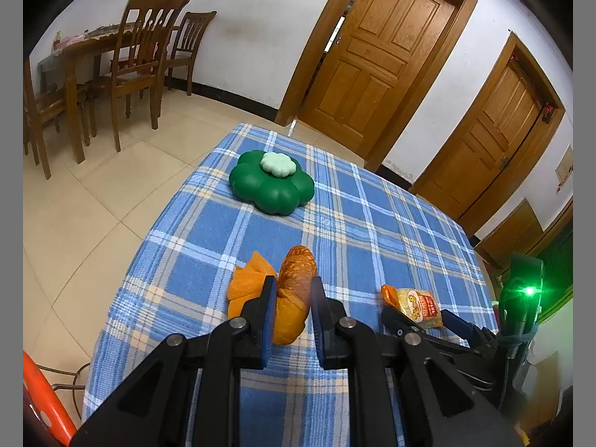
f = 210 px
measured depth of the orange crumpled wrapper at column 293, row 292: 0.113 m
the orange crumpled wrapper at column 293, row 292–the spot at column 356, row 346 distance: 0.055 m
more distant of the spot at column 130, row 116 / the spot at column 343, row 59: the spot at column 343, row 59
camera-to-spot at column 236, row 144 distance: 0.284 m
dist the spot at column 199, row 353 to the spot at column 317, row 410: 0.111 m
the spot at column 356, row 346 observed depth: 0.063 m
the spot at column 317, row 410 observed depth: 0.109 m
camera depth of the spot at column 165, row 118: 1.279 m
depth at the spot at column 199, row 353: 0.061 m
